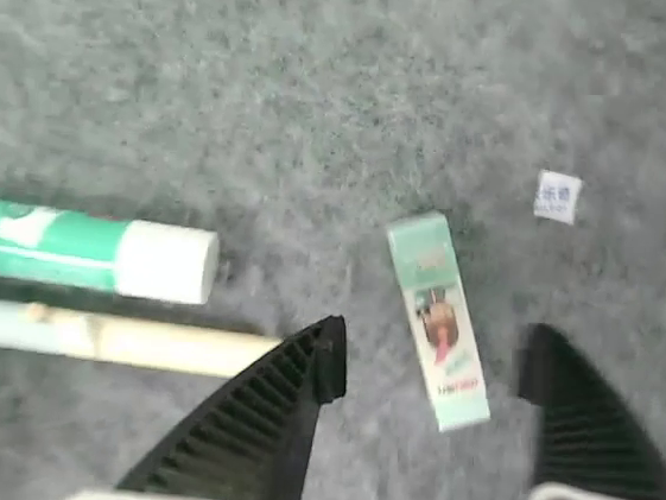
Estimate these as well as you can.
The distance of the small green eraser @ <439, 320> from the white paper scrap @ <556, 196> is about 5.2 cm.
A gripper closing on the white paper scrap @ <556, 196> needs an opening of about 1.3 cm.
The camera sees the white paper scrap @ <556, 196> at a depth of 16.6 cm.
